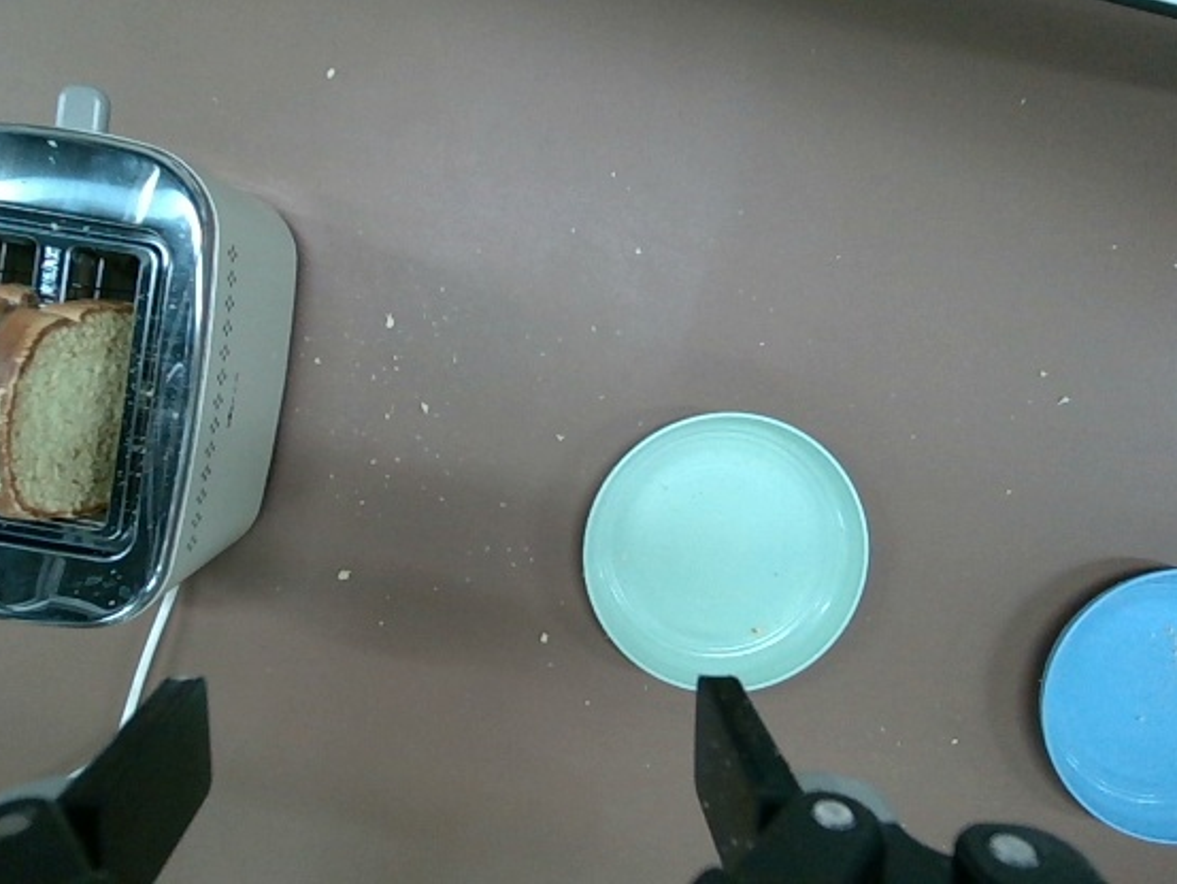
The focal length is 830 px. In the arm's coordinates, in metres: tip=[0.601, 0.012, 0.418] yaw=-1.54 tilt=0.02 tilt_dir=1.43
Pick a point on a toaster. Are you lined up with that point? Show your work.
Toaster: at (71, 211)
Going straight down, the gripper lands at: (503, 418)
Offset right in the image ≈ -0.204 m
Offset up in the image ≈ 0.129 m
Image right, in the arm's axes = (cos(yaw), sin(yaw)) = (cos(-1.54), sin(-1.54)) = (0.031, -1.000)
Image up, in the arm's axes = (-sin(yaw), cos(yaw)) = (1.000, 0.031)
Move = offset right * image right + offset up * image up = -0.204 * (0.031, -1.000) + 0.129 * (1.000, 0.031) = (0.123, 0.208) m
Goal = tip + move = (0.601, 0.012) + (0.123, 0.208) = (0.724, 0.220) m
Distance to move = sqrt(0.123^2 + 0.208^2) = 0.242 m
Lined up (within 0.02 m)? 0.242 >= 0.02, so no
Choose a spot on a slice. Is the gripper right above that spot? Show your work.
Slice: at (58, 361)
Going straight down, the gripper lands at: (503, 418)
Offset right in the image ≈ -0.200 m
Offset up in the image ≈ 0.058 m
Image right, in the arm's axes = (cos(yaw), sin(yaw)) = (cos(-1.54), sin(-1.54)) = (0.031, -1.000)
Image up, in the arm's axes = (-sin(yaw), cos(yaw)) = (1.000, 0.031)
Move = offset right * image right + offset up * image up = -0.200 * (0.031, -1.000) + 0.058 * (1.000, 0.031) = (0.052, 0.202) m
Goal = tip + move = (0.601, 0.012) + (0.052, 0.202) = (0.653, 0.214) m
Distance to move = sqrt(0.052^2 + 0.202^2) = 0.209 m
Lined up (within 0.02 m)? 0.209 >= 0.02, so no
